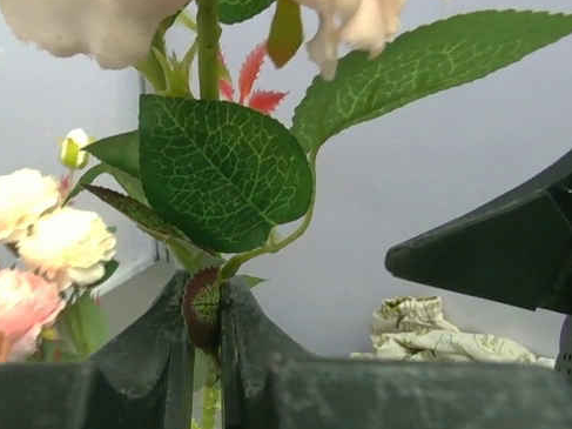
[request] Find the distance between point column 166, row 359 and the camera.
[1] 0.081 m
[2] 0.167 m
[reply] 1
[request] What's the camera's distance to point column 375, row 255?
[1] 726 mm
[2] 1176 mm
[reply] 1
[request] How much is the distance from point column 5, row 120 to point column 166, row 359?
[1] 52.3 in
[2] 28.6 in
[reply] 2
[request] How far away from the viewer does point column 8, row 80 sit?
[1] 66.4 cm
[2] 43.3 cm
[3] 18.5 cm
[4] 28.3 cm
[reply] 1
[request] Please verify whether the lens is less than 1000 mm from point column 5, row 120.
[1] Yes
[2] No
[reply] 1
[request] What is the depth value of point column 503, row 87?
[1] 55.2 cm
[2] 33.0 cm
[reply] 1
